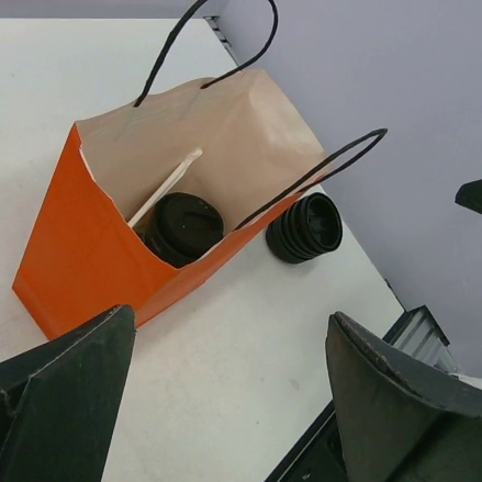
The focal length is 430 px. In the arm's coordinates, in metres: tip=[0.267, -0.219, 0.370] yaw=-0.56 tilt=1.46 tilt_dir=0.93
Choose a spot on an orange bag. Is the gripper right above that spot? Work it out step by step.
Orange bag: pixel (87, 264)
Going straight down, the gripper lands at: (29, 447)
Error right in the picture ≈ -0.019 m (as if seen from straight overhead; perspective puts the point's pixel right of the landing spot)
Error up in the picture ≈ 0.102 m
Picture right, in the arm's axes = (cos(yaw), sin(yaw)) = (cos(-0.56), sin(-0.56)) = (0.847, -0.531)
Picture up, in the arm's axes = (-sin(yaw), cos(yaw)) = (0.531, 0.847)
Move = error right × picture right + error up × picture up = -0.019 × (0.847, -0.531) + 0.102 × (0.531, 0.847) = (0.038, 0.096) m
New position = tip + move = (0.267, -0.219) + (0.038, 0.096) = (0.305, -0.123) m
Distance to move = √(0.038² + 0.096²) = 0.103 m
Lined up (within 0.02 m)? 0.103 ≥ 0.02, so no
